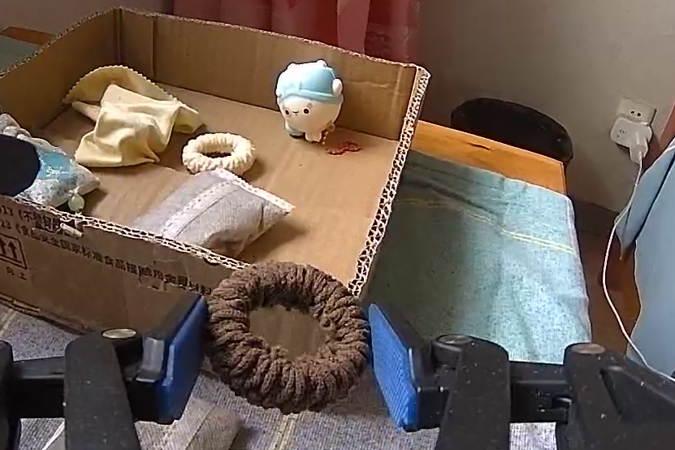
[INFO] the round blue-and-white plush toy at (307, 91) width across: 44mm
[INFO] nearest pick (the yellow cloth at (136, 116), the cardboard box at (72, 270)): The cardboard box
[INFO] estimated 3D distance, the cream scrunchie at (235, 157) to the yellow cloth at (136, 116): 69mm
[INFO] distance from camera to the round blue-and-white plush toy at (307, 91): 409mm
[INFO] viewer distance to the brown scrunchie at (257, 369): 123mm
